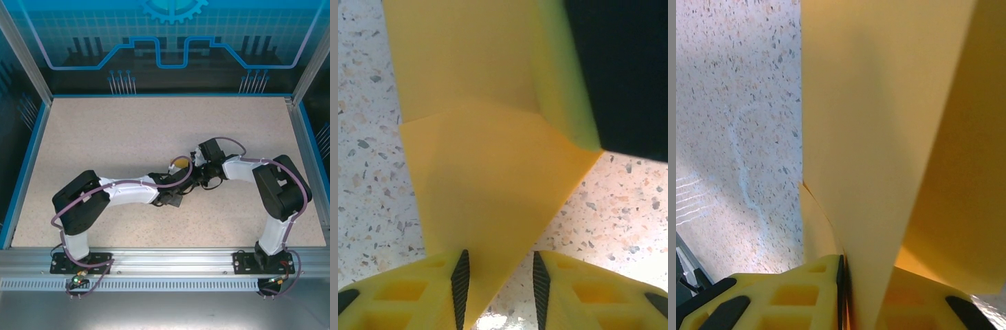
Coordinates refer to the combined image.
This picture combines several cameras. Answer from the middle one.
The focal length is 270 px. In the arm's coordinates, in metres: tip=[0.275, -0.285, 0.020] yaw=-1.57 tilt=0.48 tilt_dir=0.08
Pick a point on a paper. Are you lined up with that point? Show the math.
Paper: pixel (484, 186)
Going straight down, the gripper lands at: (502, 254)
Error right in the picture ≈ -0.007 m
Error up in the picture ≈ 0.026 m
Picture right, in the arm's axes = (cos(yaw), sin(yaw)) = (cos(-1.57), sin(-1.57)) = (0.001, -1.000)
Picture up, in the arm's axes = (-sin(yaw), cos(yaw)) = (1.000, 0.001)
Move = error right × picture right + error up × picture up = -0.007 × (0.001, -1.000) + 0.026 × (1.000, 0.001) = (0.026, 0.007) m
New position = tip + move = (0.275, -0.285) + (0.026, 0.007) = (0.301, -0.278) m
Length of the move = √(0.026² + 0.007²) = 0.027 m
Lined up (within 0.02 m)? 0.027 ≥ 0.02, so no
